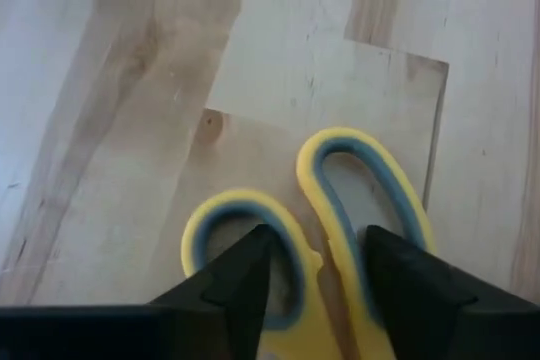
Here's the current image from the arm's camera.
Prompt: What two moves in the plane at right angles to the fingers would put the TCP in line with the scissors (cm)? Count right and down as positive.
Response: -0.8, +1.7

